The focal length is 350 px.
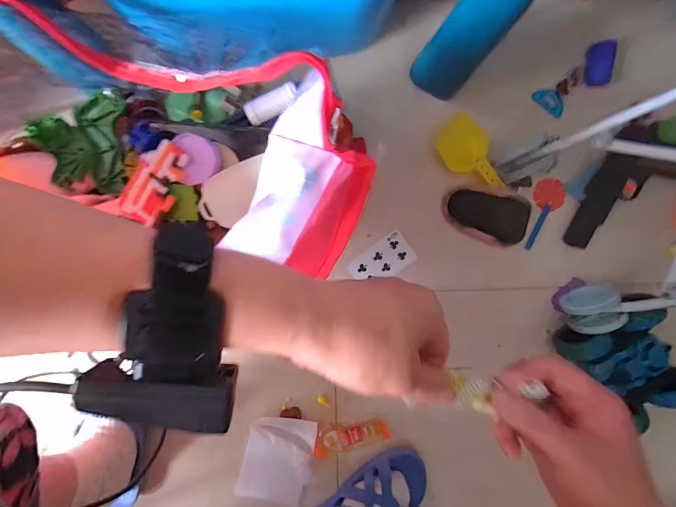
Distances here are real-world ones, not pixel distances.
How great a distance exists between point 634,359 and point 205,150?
626 millimetres

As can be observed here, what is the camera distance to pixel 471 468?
27.27 inches

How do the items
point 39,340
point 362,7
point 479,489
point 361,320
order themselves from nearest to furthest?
point 39,340 → point 361,320 → point 362,7 → point 479,489

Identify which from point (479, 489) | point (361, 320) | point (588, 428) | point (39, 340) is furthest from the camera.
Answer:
point (479, 489)

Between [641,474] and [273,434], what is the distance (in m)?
0.425

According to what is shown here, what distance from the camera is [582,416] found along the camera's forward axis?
0.759 ft

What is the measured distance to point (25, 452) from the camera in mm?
299

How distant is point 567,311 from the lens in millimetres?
516

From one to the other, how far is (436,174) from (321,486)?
19.55 inches

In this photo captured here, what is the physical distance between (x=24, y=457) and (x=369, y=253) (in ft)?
1.381

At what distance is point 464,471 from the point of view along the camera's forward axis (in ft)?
2.315

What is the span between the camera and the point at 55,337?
12.2 centimetres

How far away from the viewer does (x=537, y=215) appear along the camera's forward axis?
0.517 metres

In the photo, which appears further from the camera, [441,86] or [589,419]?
[441,86]

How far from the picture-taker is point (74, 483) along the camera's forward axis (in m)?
0.373

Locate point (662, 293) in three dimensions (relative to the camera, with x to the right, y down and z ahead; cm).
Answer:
(40.6, 5.0, 43.8)

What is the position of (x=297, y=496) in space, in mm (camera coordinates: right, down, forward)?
(-61, 365, 523)

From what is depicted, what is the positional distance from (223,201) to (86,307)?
277 mm

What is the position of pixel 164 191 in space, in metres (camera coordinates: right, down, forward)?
(-0.192, -0.068, 0.384)

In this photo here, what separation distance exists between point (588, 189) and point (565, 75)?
6.67 inches

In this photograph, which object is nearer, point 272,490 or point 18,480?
point 18,480

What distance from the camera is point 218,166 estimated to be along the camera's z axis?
15.30 inches

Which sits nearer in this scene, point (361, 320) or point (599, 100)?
point (361, 320)
